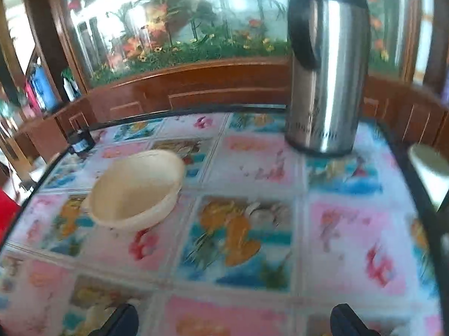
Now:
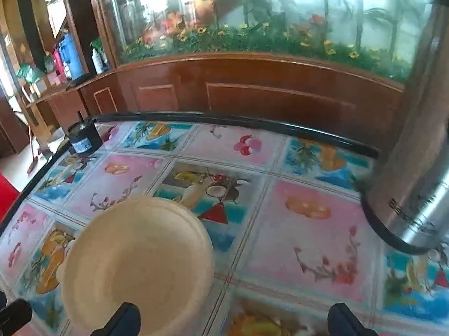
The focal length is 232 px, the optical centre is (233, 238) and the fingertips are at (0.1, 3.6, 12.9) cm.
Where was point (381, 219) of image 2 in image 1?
[300, 142]
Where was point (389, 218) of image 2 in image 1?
[305, 140]
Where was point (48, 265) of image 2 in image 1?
[66, 221]
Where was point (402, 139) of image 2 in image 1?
[295, 86]
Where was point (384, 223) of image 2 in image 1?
[303, 144]
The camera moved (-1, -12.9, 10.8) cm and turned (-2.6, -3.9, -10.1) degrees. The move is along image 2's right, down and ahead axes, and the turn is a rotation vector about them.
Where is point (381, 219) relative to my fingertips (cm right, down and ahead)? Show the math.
Same point in image 1: (300, 142)
Lens distortion: too large to triangulate
Estimated depth ≈ 21.5 cm
Right of the camera ≈ 16.1 cm
Down from the camera ≈ -2.0 cm
Offset = (right, down, depth) - fingertips = (16.1, -2.0, 21.5) - (0.1, 3.6, 12.9) = (16.0, -5.6, 8.6) cm
Between the fingers? no
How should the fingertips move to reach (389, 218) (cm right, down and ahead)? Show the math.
Same point in image 1: (305, 140)
Lens distortion: too large to triangulate
Estimated depth ≈ 20.4 cm
Right of the camera ≈ 16.4 cm
Down from the camera ≈ -2.0 cm
Offset = (right, down, depth) - fingertips = (16.4, -2.0, 20.4) - (0.1, 3.6, 12.9) = (16.3, -5.6, 7.5) cm
Between the fingers? no
